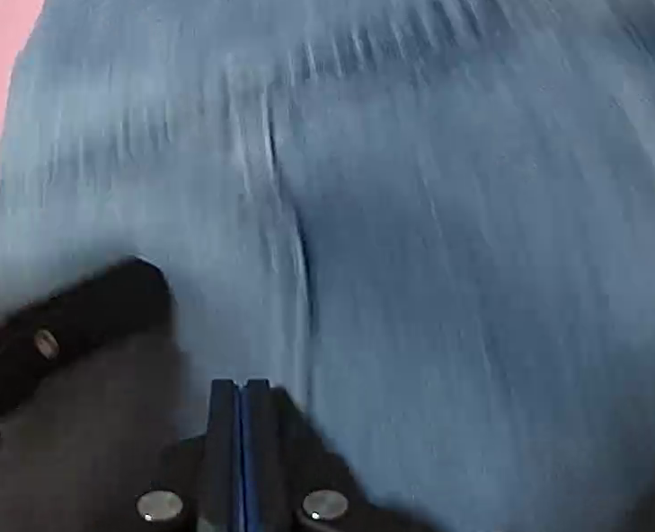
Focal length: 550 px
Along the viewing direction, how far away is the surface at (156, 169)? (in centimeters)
15.1
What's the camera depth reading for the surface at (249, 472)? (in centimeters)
9.1
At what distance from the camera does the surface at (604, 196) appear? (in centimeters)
9.3
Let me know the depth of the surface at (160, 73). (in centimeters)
16.1
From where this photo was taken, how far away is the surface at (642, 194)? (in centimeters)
8.9
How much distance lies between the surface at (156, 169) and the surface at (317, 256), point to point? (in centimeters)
5.9
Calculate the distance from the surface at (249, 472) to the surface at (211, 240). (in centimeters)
6.4
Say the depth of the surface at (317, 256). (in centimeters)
12.5
